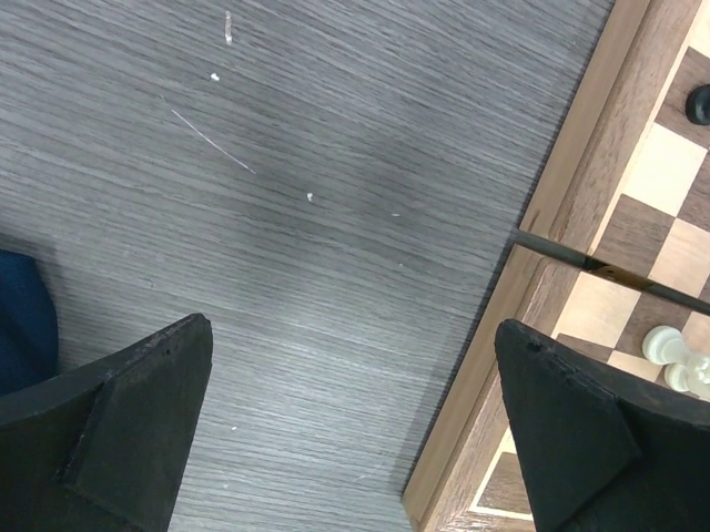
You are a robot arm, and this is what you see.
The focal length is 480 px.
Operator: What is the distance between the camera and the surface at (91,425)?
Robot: Its depth is about 8 centimeters.
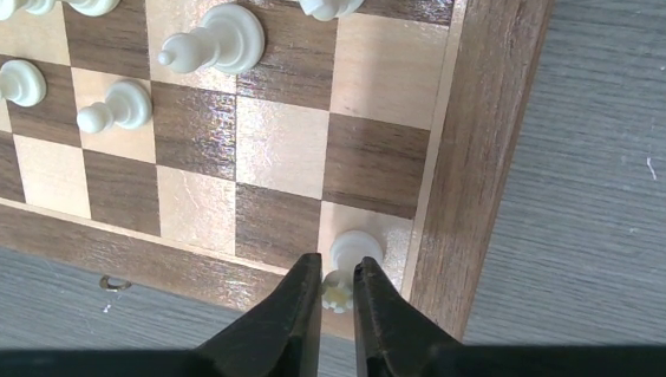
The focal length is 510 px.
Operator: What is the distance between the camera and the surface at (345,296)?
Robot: Its depth is about 15 centimeters.
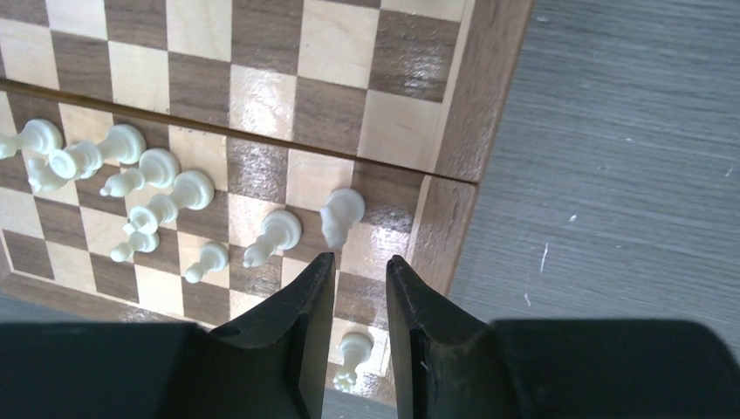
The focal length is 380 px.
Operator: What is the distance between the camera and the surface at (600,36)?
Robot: Its depth is about 15 centimeters.
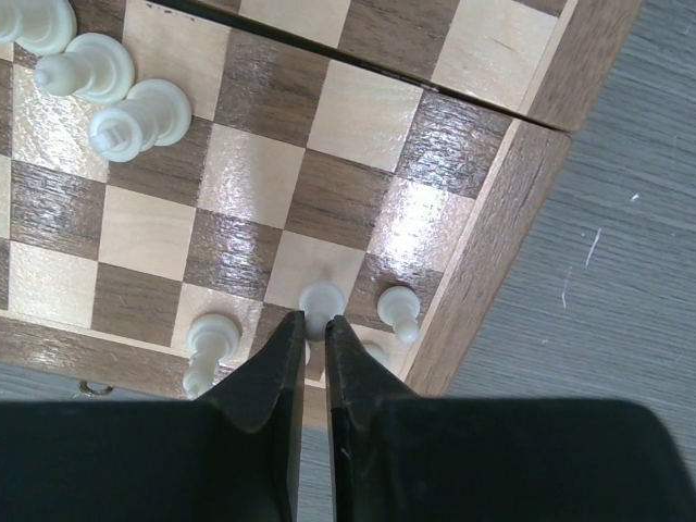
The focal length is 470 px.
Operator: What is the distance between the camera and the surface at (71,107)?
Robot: Its depth is about 14 centimeters.
